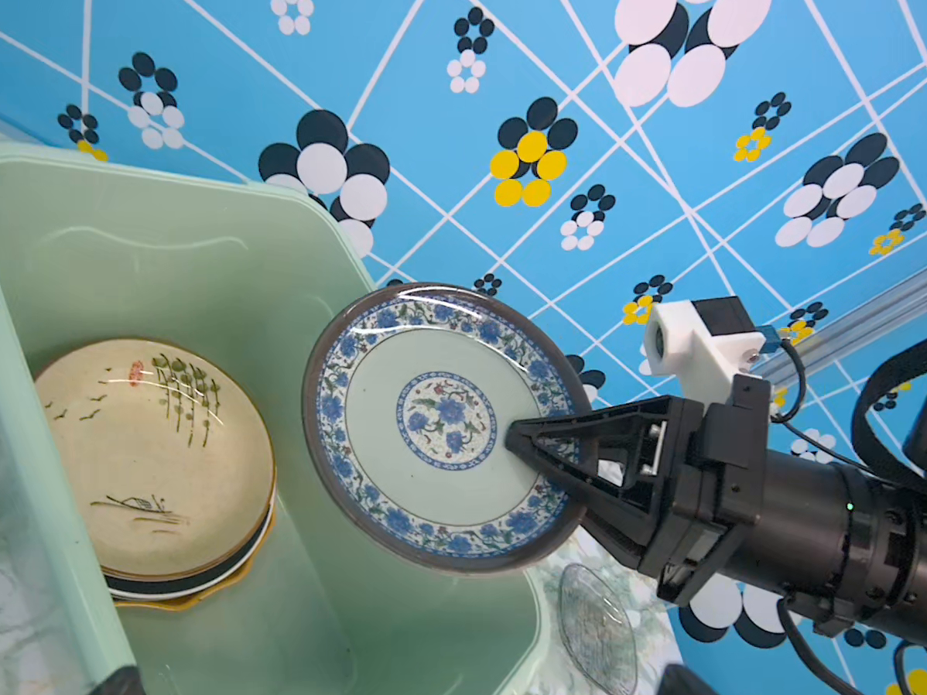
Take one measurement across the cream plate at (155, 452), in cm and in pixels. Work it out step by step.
Actual span ≈ 19.6 cm
Opposite edges: (126, 338), (215, 590)
Span in pixels = √((215 − 126)² + (590 − 338)²) = 267 px
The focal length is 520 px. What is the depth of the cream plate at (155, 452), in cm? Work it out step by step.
Distance = focal length × actual span ÷ span in pixels = 520 × 19.6 ÷ 267 = 38.2 cm
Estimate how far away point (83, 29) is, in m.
0.47
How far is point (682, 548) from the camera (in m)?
0.21
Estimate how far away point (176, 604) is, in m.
0.36
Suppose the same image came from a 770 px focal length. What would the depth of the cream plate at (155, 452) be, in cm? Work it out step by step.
Distance = focal length × actual span ÷ span in pixels = 770 × 19.6 ÷ 267 = 56.5 cm
